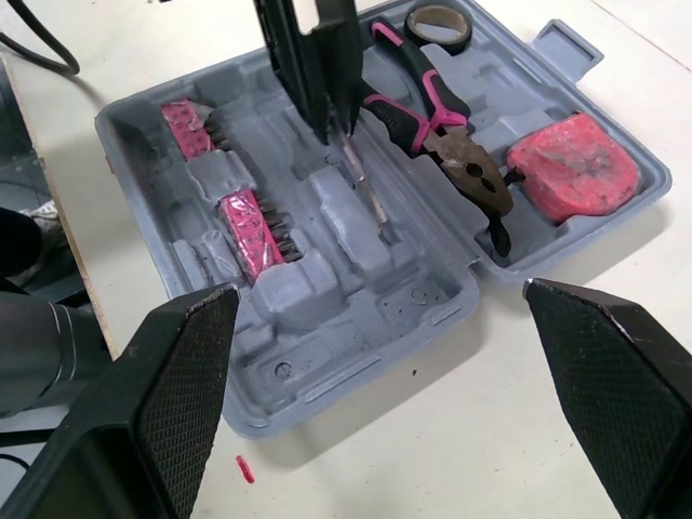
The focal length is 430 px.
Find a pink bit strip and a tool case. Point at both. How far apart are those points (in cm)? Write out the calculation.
Pink bit strip: pixel (241, 213), depth ≈ 20.9 cm
Tool case: pixel (366, 300), depth ≈ 20.1 cm
Difference across the image ≈ 7.4 cm
Depth difference = 20.9 - 20.1 = 0.8 cm
Total distance = sqrt(difference across the image^2 + depth difference^2) = sqrt(7.4^2 + 0.8^2) = 7.4 cm
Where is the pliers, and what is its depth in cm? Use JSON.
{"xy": [440, 137], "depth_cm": 23.1}
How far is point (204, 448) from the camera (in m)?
0.077
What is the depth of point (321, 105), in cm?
20.2
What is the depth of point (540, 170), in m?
0.215
